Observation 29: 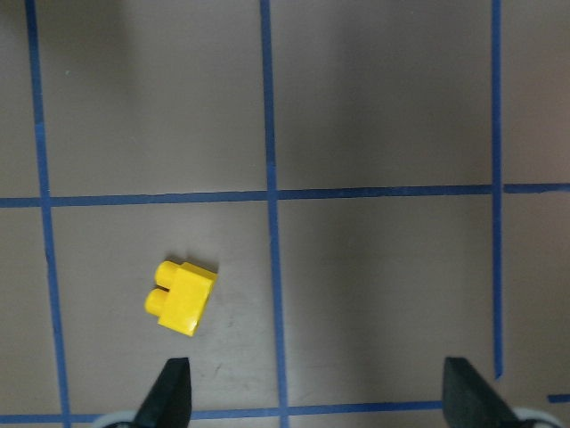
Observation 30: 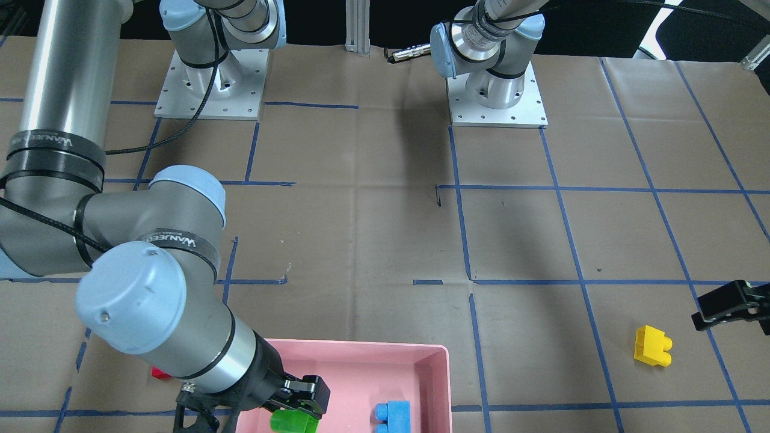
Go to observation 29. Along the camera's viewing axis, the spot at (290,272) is 44.5 cm out.
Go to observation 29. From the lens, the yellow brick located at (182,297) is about 41.4 cm away.
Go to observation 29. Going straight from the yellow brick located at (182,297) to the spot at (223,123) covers 18.3 cm.
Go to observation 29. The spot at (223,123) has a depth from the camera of 43.1 cm.
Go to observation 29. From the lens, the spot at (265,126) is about 43.2 cm away.
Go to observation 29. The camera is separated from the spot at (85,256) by 44.0 cm.
